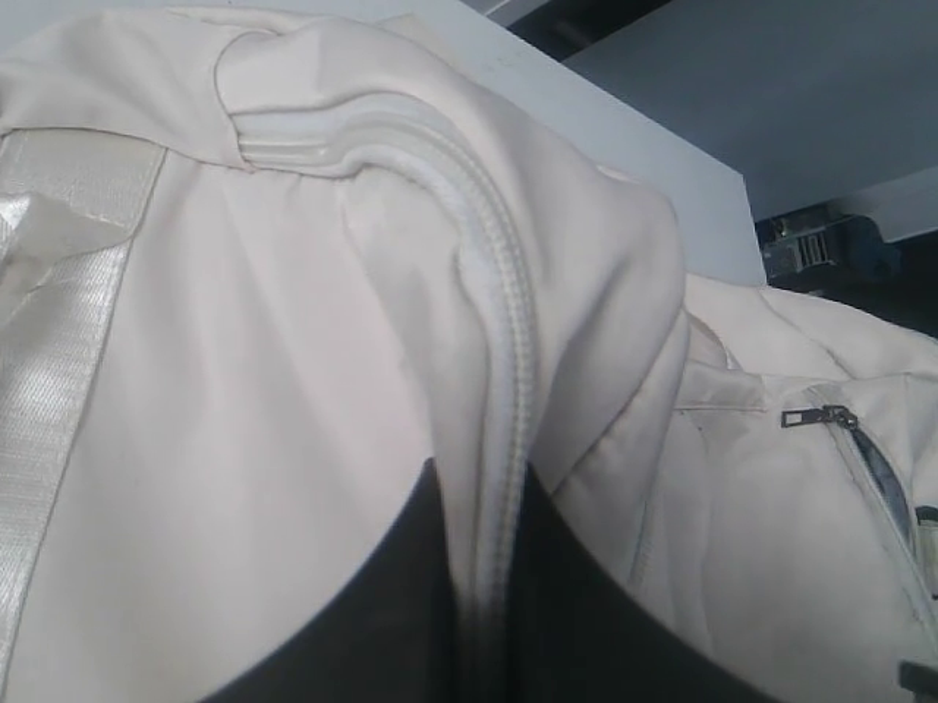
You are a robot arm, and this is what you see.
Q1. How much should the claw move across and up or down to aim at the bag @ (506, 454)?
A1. Move 0.5 cm right and 1.3 cm up to align with the bag @ (506, 454).

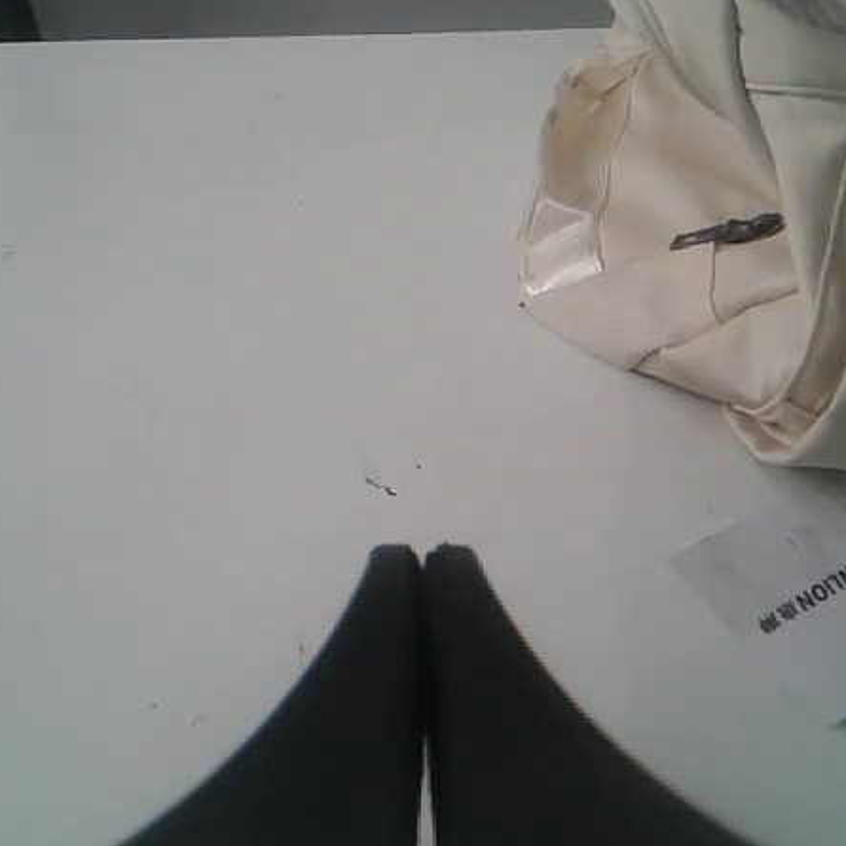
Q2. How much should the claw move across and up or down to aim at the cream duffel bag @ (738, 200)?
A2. Move 11.8 cm right and 0.9 cm up to align with the cream duffel bag @ (738, 200).

